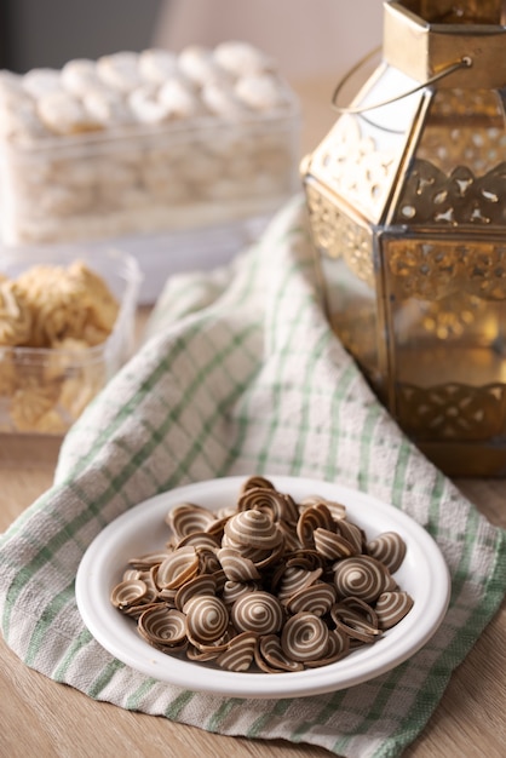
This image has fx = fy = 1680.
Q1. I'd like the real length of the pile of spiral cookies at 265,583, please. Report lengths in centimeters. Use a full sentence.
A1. The longest measurement of the pile of spiral cookies at 265,583 is around 14.3 centimeters.

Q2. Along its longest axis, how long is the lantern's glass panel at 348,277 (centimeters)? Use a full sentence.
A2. Tip to tip, the lantern's glass panel at 348,277 measures about 12.3 centimeters.

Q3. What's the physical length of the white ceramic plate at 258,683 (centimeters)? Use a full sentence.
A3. The length of the white ceramic plate at 258,683 is about 18.9 centimeters.

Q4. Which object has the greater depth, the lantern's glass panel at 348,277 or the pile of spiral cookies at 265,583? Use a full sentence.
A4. Of the lantern's glass panel at 348,277 and the pile of spiral cookies at 265,583, the more remote from the camera is the lantern's glass panel.

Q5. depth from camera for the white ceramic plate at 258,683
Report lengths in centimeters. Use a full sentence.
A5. The camera sees the white ceramic plate at 258,683 at a depth of 80.5 centimeters.

